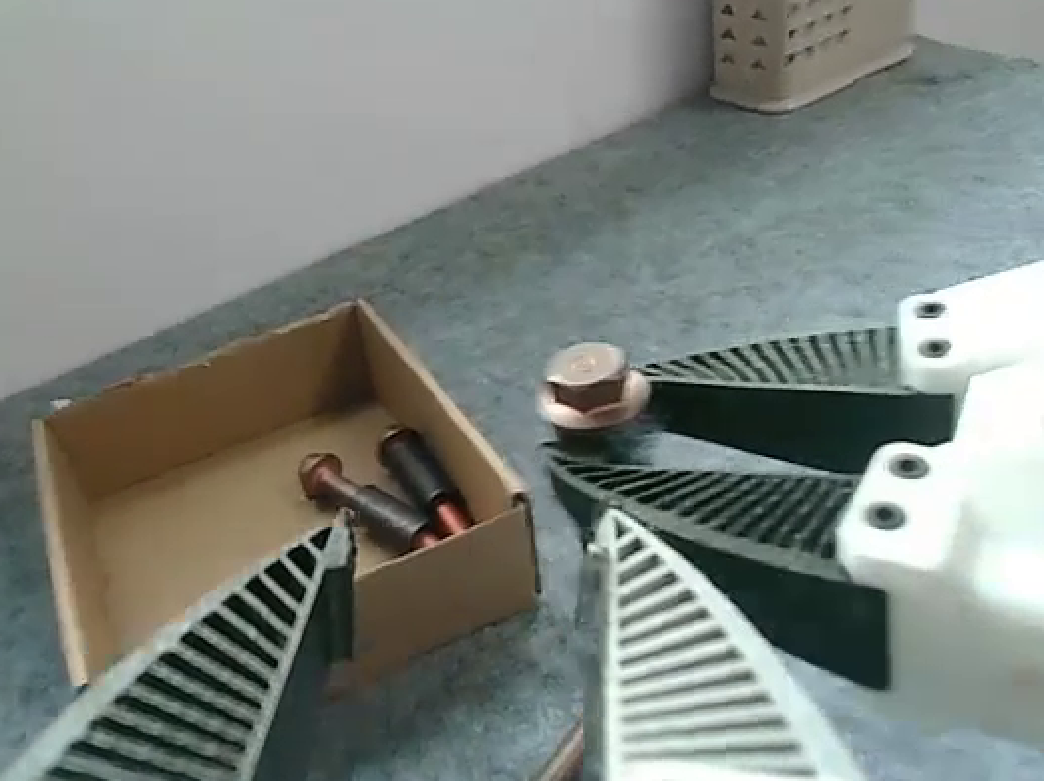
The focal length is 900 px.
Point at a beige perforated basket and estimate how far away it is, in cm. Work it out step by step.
Location: (810, 4)
Edges: (712, 17), (913, 17)
Size in pixels = 913 - 712 = 201 px
Physical size ~ 12.6 cm
Depth = focal length * physical size / size in pixels = 900 * 12.6 / 201 = 56.4 cm
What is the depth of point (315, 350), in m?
0.41
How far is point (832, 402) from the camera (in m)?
0.16
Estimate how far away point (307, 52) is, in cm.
47.6
